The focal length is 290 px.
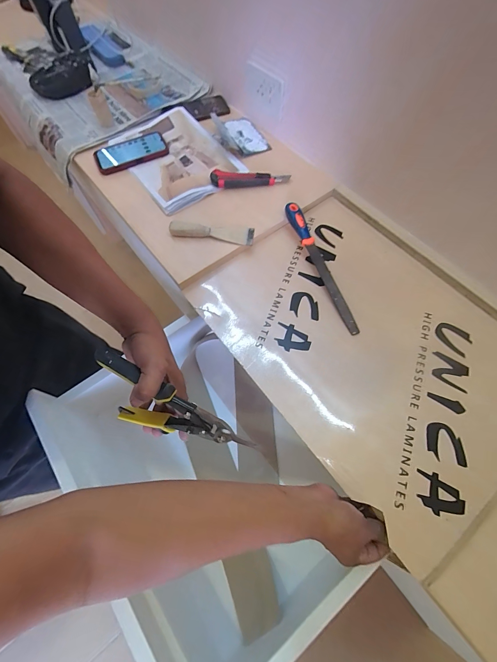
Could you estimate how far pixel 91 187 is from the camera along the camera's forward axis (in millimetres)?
712

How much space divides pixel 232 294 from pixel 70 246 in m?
0.269

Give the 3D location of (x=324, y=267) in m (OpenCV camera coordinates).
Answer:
(0.148, -0.123, 0.568)

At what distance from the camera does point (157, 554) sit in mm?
262

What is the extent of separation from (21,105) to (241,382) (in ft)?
3.207

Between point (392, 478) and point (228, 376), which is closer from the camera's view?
point (392, 478)

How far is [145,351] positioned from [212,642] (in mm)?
468

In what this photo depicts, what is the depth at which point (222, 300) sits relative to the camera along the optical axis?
1.778 ft

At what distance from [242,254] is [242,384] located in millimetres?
274

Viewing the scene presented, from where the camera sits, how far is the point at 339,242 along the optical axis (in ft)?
1.998

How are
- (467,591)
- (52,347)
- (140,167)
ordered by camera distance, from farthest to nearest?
1. (140,167)
2. (52,347)
3. (467,591)

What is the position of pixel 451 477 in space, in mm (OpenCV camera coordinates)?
(282, 203, 407)

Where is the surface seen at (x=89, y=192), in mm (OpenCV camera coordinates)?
(-393, -343, 722)

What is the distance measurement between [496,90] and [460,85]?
0.047m

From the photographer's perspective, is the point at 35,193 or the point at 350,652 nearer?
the point at 35,193

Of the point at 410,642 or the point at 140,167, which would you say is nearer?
the point at 410,642

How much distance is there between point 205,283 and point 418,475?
0.456m

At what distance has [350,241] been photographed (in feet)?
1.984

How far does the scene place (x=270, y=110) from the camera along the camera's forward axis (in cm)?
72.4

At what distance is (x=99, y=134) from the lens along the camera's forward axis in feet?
2.439

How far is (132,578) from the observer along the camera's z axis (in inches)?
9.78

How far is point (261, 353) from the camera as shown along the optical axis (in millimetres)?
501

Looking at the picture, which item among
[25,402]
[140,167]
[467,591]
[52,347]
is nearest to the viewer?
[467,591]
